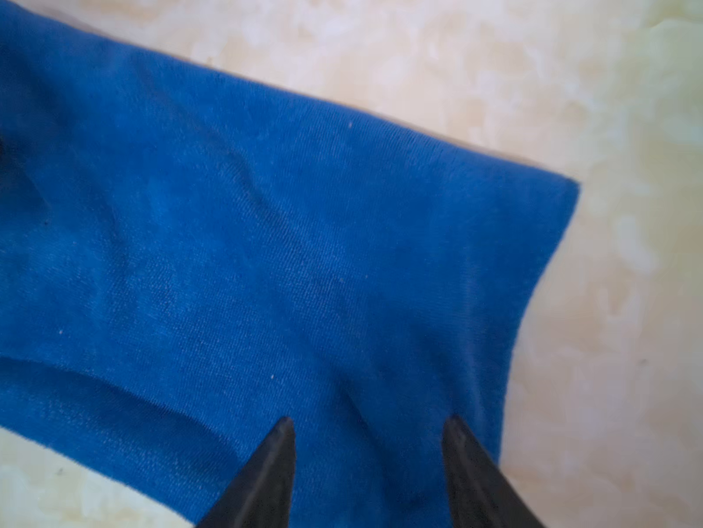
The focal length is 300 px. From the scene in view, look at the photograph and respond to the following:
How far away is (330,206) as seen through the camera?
0.451 feet

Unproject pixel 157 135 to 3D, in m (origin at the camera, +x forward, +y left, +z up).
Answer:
(0.146, 0.092, 0.057)

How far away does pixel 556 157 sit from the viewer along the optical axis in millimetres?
133

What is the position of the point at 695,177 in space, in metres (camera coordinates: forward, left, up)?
(0.125, -0.155, 0.037)

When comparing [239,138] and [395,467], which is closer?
[395,467]

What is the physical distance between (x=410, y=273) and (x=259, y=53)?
0.434 ft

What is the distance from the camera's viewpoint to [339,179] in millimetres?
139

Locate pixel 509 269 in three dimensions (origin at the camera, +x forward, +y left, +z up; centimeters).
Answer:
(12.9, -7.1, -0.3)

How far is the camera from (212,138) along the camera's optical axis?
146 millimetres

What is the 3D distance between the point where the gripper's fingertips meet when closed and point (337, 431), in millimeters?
40

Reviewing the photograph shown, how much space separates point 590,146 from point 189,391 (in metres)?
0.212

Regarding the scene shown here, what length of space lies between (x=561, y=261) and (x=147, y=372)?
0.631ft

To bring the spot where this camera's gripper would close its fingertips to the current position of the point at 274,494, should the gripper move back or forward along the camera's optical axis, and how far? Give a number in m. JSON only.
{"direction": "back", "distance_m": 0.017}

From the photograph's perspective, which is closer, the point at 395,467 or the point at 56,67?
the point at 395,467

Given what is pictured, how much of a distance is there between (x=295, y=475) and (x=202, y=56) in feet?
0.645

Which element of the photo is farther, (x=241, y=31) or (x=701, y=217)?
(x=241, y=31)

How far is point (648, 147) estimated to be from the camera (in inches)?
5.08

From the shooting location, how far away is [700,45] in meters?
0.131

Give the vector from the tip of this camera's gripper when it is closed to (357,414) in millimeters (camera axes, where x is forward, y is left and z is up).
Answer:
(36, 1, -11)

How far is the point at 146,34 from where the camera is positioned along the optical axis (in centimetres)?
16.5

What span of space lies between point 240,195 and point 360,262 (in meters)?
0.062

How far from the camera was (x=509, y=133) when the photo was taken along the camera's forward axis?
5.40 inches

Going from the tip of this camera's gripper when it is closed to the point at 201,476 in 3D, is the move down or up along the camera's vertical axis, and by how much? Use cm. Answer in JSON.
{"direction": "down", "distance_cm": 3.5}

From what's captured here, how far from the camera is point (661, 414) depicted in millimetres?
117

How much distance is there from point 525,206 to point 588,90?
0.209ft
